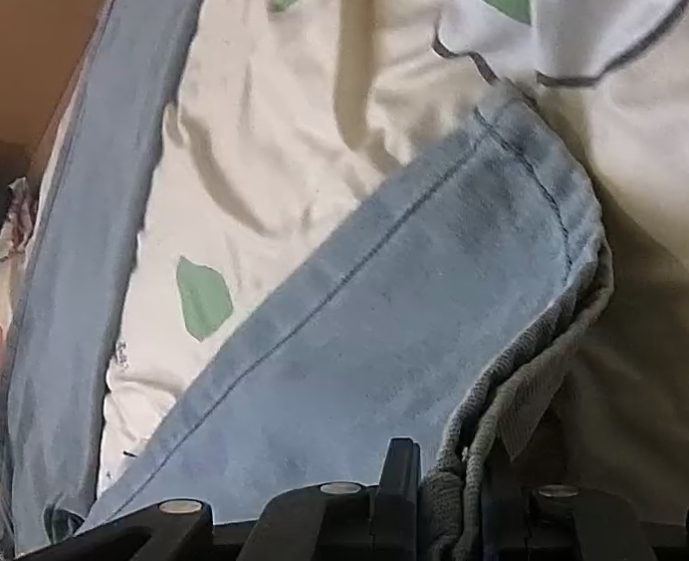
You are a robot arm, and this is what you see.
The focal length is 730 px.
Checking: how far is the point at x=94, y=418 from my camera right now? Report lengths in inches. 25.6 in.
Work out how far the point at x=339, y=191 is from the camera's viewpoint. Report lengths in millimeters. 323 mm.
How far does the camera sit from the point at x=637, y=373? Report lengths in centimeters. 21.0 cm.
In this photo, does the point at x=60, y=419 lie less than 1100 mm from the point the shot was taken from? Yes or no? Yes.
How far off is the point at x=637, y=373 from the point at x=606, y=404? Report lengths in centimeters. 1.6 cm.
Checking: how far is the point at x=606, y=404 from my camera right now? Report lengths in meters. 0.219 m.
